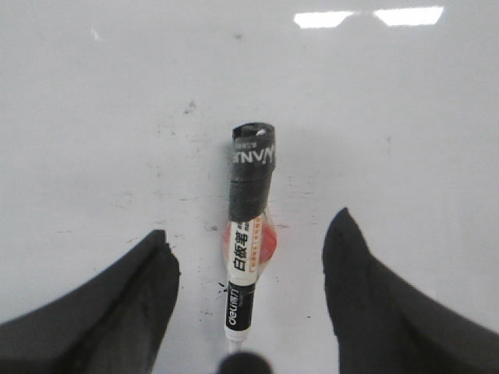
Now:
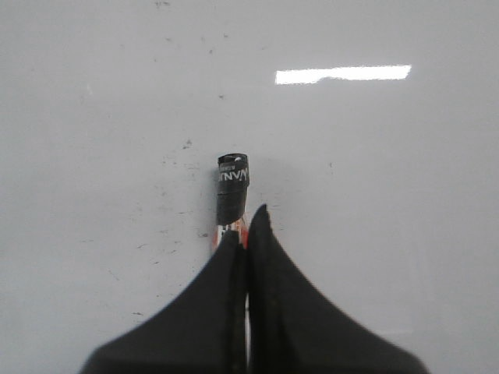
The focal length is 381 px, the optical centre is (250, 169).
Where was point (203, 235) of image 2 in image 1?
[211, 228]
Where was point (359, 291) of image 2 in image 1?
hidden
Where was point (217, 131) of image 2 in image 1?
[231, 90]
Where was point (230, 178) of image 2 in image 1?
[249, 159]
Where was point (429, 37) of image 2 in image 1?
out of view
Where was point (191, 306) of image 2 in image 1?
on the gripper
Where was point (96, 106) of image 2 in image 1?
[61, 52]
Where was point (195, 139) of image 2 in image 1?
[200, 101]
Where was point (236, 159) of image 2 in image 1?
[259, 132]
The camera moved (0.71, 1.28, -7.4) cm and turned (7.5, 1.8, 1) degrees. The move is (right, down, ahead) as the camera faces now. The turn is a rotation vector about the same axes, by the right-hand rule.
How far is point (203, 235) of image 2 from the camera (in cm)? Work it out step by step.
Match in image 1: (211, 228)
Lens distortion: small
Corrected for the turn = (211, 228) rotated by (-7.5, -1.8, -1) degrees = (199, 282)
Disparity in y = 282 - 235 = 47 px
Pixels from centre = 282 - 169 = 113 px
Depth = (focal length * move down - pixels from centre * move ahead) / disparity = (381 * 1.28 - 113 * (-7.4)) / 47 = (487.68 - (-836.2)) / 47 = 1323.88 / 47 = 28.2 cm
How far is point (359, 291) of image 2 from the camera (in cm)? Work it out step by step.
Match in image 1: hidden, so can't triangulate
Depth by eye ~ 29.5 cm
